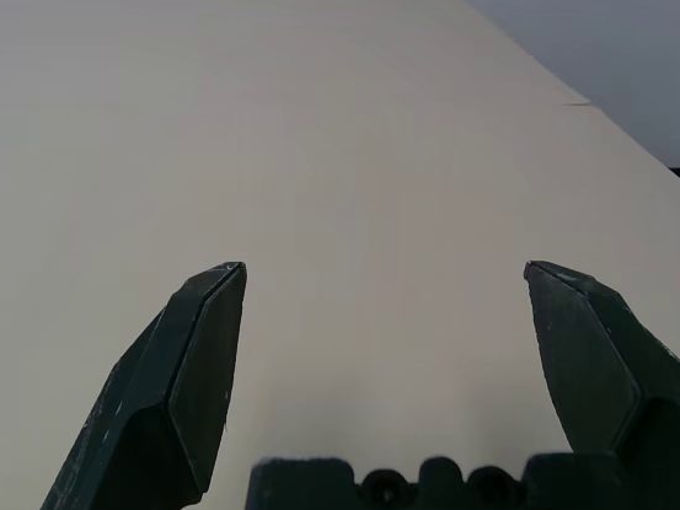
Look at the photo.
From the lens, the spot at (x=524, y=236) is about 26 centimetres away.
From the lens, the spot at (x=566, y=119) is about 38 centimetres away.
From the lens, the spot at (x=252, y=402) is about 18 centimetres away.
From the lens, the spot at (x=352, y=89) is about 40 centimetres away.
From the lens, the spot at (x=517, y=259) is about 25 centimetres away.
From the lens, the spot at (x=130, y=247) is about 24 centimetres away.
